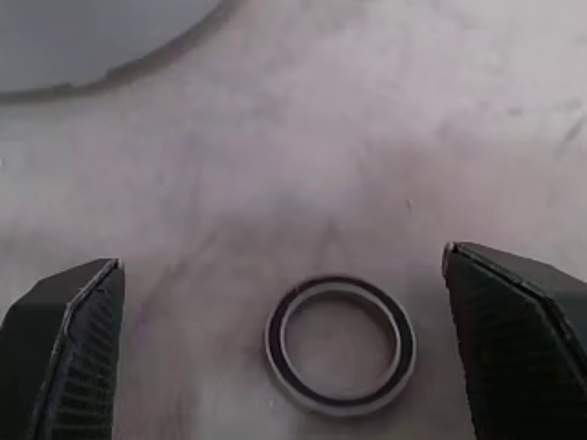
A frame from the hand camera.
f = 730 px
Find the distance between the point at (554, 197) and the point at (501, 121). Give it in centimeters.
Approximately 1.6 centimeters.
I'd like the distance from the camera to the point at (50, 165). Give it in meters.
Roughly 0.118 meters from the viewpoint.
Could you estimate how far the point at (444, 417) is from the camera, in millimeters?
Approximately 101 millimeters.
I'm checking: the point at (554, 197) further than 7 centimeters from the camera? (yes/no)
Yes.
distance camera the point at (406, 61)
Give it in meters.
Depth: 0.135 meters.
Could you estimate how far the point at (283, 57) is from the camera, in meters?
I'd say 0.133 meters.
